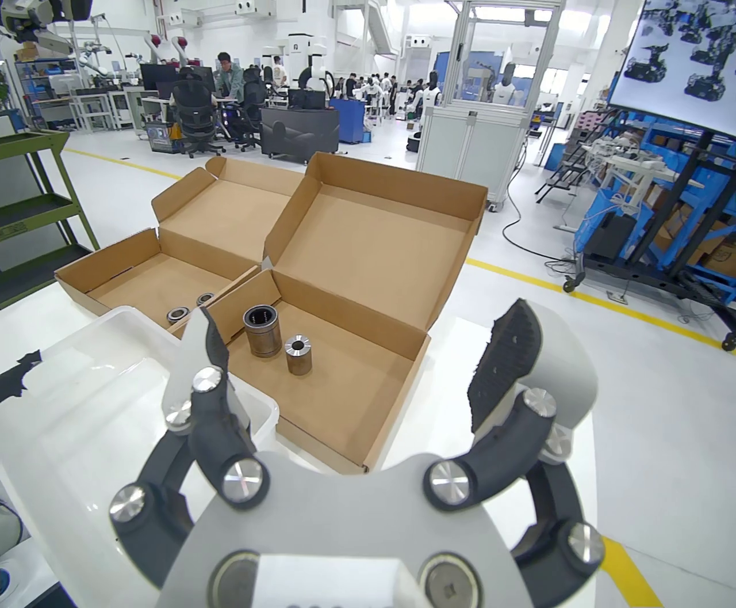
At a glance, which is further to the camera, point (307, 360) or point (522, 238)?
point (522, 238)

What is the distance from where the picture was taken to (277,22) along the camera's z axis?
16.407 feet

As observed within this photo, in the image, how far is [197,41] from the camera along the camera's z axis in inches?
203.37

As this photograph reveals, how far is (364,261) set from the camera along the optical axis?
47.2 cm

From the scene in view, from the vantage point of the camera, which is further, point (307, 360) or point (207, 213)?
point (207, 213)

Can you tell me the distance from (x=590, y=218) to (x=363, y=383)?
2.751m

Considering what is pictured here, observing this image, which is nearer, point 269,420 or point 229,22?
point 269,420

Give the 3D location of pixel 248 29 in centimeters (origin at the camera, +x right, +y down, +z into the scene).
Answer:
(-220.7, -513.0, 506.6)

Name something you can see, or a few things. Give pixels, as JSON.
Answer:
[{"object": "framed glass booth", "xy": [466, 150]}]

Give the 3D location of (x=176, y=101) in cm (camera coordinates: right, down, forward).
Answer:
(-199.3, -204.6, 282.9)

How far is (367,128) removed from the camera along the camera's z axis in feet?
13.398

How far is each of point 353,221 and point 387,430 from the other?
350mm

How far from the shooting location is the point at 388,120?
5525 millimetres

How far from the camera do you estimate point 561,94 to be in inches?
173.79

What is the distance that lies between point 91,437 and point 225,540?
1.460 feet

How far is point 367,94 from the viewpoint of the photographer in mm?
4791

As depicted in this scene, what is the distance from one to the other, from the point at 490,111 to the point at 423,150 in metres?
0.571

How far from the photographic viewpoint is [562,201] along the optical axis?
3.182m
